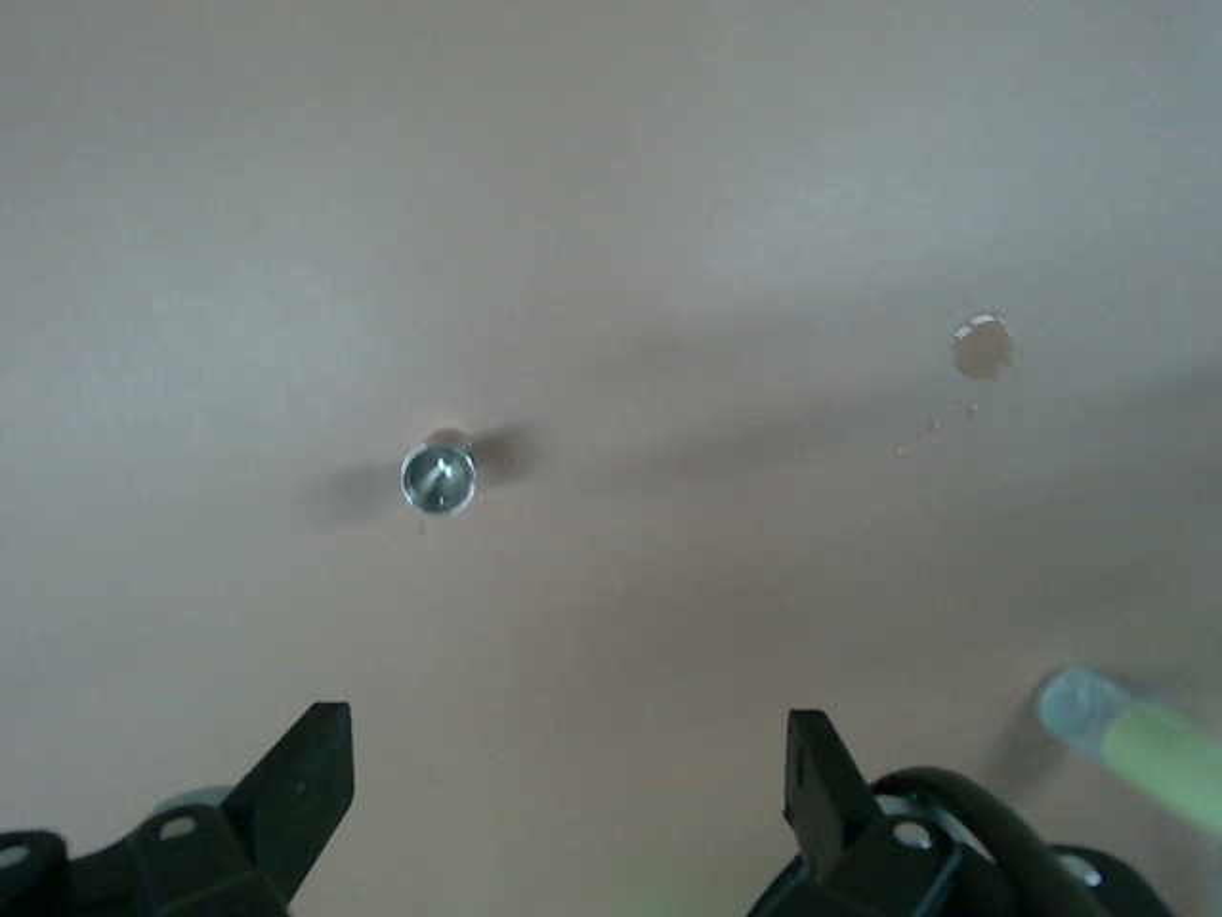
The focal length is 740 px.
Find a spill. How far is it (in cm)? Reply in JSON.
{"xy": [982, 342], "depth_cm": 66.7}
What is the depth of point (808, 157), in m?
0.611
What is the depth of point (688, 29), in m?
0.577
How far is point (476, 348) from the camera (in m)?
0.588
